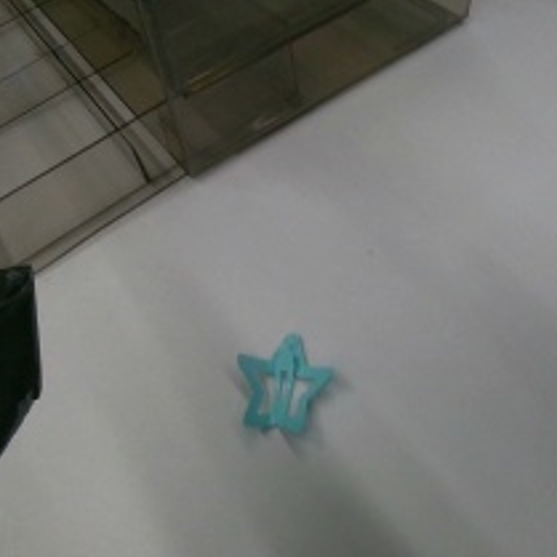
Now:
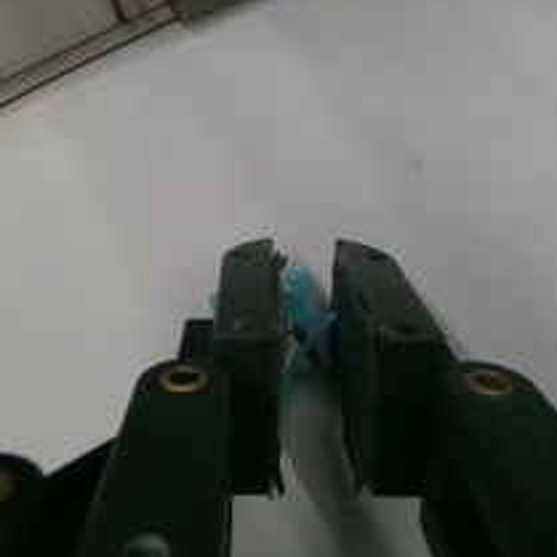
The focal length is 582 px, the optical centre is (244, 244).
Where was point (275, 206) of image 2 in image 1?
[271, 295]
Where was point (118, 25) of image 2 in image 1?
[146, 184]
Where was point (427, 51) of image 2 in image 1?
[368, 173]
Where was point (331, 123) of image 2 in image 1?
[305, 232]
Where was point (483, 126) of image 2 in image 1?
[414, 220]
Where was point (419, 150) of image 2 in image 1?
[370, 242]
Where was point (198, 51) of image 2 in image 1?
[205, 195]
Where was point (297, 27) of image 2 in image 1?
[273, 169]
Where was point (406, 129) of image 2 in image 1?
[359, 229]
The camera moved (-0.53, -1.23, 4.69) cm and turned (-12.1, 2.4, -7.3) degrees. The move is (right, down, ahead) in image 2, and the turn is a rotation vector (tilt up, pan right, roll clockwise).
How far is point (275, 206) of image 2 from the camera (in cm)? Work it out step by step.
Same point in image 1: (271, 295)
Lens distortion: small
Corrected for the turn = (271, 295) rotated by (12.1, -2.4, 7.3) degrees = (248, 173)
Disparity in y = 173 - 206 = -33 px
Pixels from centre = 173 - 244 = -71 px
Depth = (focal length · move down - pixels from centre · move ahead) / disparity = (582 · (-1.23) - (-71) · 4.69) / (-33) = (-715.86 - (-332.99)) / (-33) = -382.87 / (-33) = 11.6 cm
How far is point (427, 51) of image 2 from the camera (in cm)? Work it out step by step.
Same point in image 1: (368, 173)
Lens distortion: small
Corrected for the turn = (368, 173) rotated by (12.1, -2.4, 7.3) degrees = (364, 60)
Disparity in x = 364 - 427 = -63 px
Pixels from centre = 364 - 244 = 120 px
Depth = (focal length · move right - pixels from centre · move ahead) / disparity = (582 · (-0.53) - 120 · 4.69) / (-63) = (-308.46 - 562.8) / (-63) = -871.26 / (-63) = 13.8 cm
